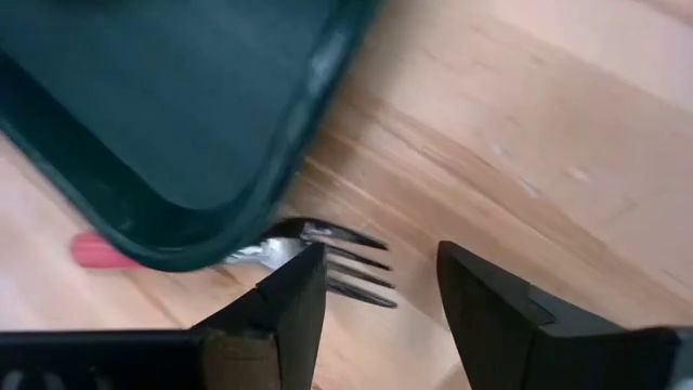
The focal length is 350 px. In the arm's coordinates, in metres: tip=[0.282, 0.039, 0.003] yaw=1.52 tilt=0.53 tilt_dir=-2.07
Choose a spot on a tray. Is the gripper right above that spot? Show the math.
Tray: pixel (172, 98)
Going straight down, the gripper lands at: (398, 247)
Error right in the image ≈ -0.099 m
Error up in the image ≈ 0.054 m
Image right, in the arm's axes = (cos(yaw), sin(yaw)) = (cos(1.52), sin(1.52)) = (0.051, 0.999)
Image up, in the arm's axes = (-sin(yaw), cos(yaw)) = (-0.999, 0.051)
Move = error right · image right + error up · image up = -0.099 · (0.051, 0.999) + 0.054 · (-0.999, 0.051) = (-0.059, -0.096) m
Target = tip + move = (0.282, 0.039) + (-0.059, -0.096) = (0.223, -0.057) m
Distance to move = √((-0.059)² + (-0.096)²) = 0.113 m
Lined up (within 0.02 m)? 0.113 ≥ 0.02, so no
